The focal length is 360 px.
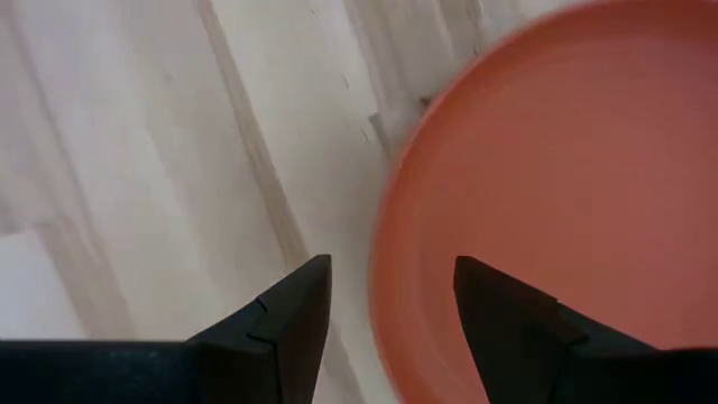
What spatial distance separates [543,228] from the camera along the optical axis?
144 mm

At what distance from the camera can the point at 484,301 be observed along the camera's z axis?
85 mm

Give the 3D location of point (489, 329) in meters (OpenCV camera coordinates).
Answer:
(0.030, 0.029, 0.083)

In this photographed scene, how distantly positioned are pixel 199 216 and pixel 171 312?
0.152 ft

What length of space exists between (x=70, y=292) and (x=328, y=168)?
12.6 centimetres

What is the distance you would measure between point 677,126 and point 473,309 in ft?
0.40

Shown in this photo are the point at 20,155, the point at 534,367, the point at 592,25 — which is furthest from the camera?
the point at 20,155

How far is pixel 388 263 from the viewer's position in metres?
0.14

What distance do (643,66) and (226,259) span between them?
0.605ft

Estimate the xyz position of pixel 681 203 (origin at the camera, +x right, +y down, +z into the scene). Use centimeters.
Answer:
(12.9, 0.0, 14.4)

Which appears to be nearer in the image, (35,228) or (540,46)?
(540,46)

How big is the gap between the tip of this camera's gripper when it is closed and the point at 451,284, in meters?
0.05

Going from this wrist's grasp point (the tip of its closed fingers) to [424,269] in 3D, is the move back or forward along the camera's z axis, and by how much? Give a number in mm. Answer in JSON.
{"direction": "forward", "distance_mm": 36}

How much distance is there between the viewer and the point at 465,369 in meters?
0.15

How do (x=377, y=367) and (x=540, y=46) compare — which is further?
(x=377, y=367)

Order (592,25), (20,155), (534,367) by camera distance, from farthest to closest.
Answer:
(20,155) > (592,25) > (534,367)

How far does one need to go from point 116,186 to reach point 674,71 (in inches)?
9.02

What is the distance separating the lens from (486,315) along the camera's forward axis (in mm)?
84

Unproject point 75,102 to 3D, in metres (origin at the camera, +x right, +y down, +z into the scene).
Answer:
(-0.119, -0.043, 0.150)

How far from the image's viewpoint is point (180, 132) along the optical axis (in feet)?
0.50

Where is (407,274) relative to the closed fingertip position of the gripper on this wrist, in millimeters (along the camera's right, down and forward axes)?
(8, 10, 36)

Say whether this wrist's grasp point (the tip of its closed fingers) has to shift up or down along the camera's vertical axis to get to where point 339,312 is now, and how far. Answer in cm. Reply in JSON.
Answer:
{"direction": "down", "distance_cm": 3.0}

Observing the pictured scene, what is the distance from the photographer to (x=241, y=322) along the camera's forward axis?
0.06 m

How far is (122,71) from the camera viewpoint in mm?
149

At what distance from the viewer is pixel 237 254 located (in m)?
0.16

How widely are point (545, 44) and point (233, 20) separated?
0.12 m
